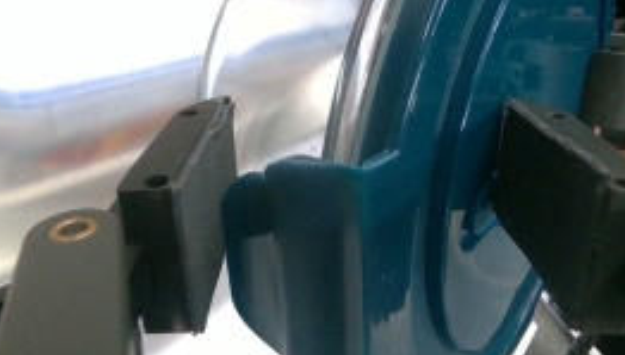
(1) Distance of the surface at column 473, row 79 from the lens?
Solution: Looking through the camera, the surface at column 473, row 79 is about 9.4cm away.
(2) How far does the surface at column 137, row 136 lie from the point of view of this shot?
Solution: Seen from the camera, the surface at column 137, row 136 lies at a depth of 20.4cm.
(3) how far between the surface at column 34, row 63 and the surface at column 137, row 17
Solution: The straight-line distance between the surface at column 34, row 63 and the surface at column 137, row 17 is 4.0cm.
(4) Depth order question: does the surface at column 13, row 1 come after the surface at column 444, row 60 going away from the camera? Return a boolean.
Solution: True
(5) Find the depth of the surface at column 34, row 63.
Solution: From where the picture was taken, the surface at column 34, row 63 is about 14.7cm away.
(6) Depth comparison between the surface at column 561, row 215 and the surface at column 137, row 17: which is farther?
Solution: Between the surface at column 561, row 215 and the surface at column 137, row 17, the more distant from the lens is the surface at column 137, row 17.
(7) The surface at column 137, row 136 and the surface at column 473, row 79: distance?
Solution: The real-world distance between the surface at column 137, row 136 and the surface at column 473, row 79 is approximately 14.8cm.
